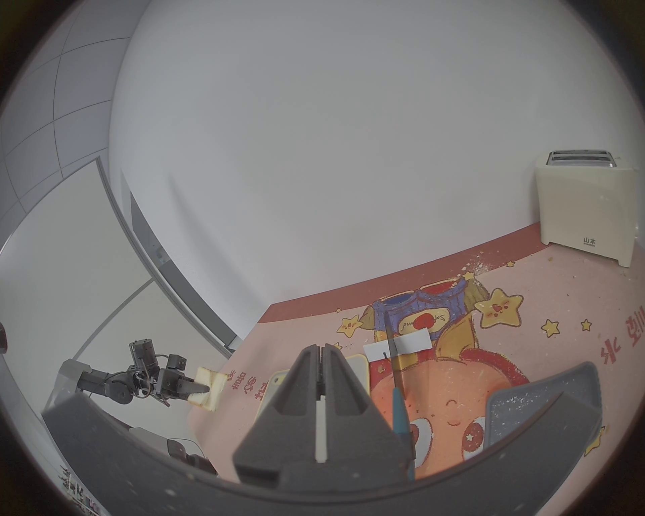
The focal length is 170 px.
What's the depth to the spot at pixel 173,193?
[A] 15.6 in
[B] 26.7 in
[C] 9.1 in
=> B
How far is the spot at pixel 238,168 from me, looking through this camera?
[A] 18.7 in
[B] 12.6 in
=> A
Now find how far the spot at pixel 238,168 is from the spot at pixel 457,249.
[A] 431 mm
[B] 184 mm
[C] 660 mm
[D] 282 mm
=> C
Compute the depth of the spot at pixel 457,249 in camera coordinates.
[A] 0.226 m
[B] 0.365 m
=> B
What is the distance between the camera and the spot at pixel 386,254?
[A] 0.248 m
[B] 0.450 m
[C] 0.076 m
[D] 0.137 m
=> B
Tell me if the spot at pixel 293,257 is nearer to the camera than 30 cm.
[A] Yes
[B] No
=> B
